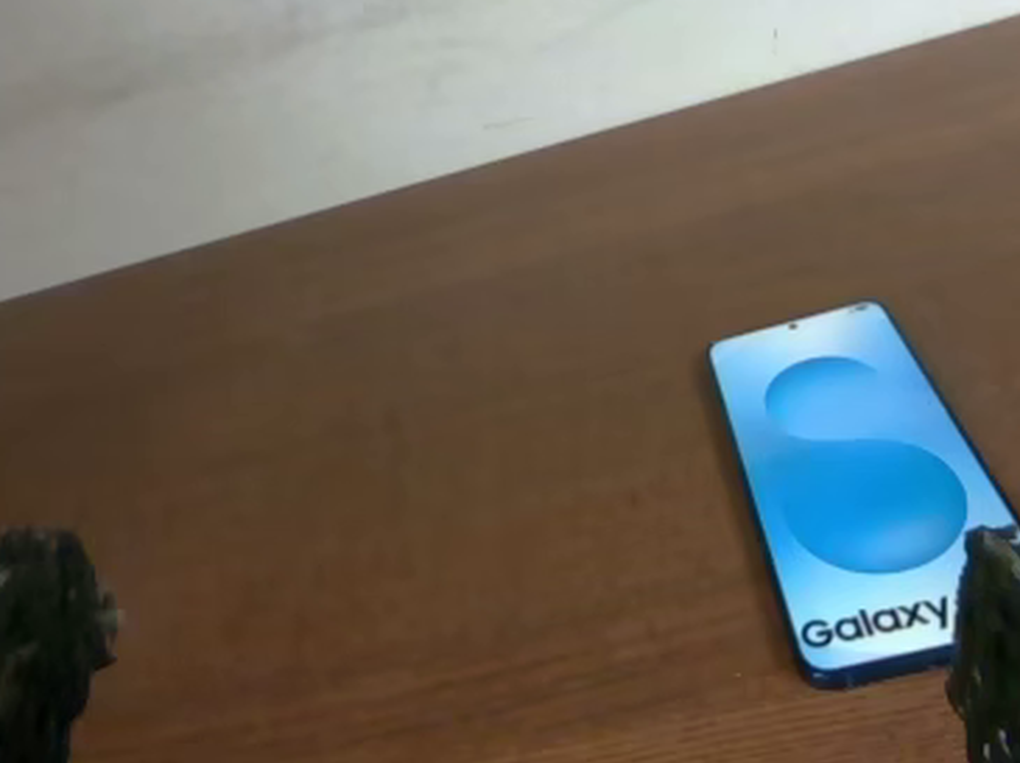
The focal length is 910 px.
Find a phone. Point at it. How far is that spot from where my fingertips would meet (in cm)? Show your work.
Where the fingertips would meet: pixel (536, 586), depth: about 9.5 cm
Phone: pixel (873, 487), depth: about 29.8 cm
Forward = object depth - fingertip depth = 29.8 - 9.5 = 20.3 cm
Right of the fingertips: about 10.9 cm
Down from the fingertips: about 4.0 cm
Straight-line distance = sqrt(forward^2 + right^2 + down^2) = sqrt(20.3^2 + 10.9^2 + 4.0^2) = 23.4 cm
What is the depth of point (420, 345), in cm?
46.4
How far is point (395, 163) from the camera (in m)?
0.634
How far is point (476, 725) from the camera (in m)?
0.275
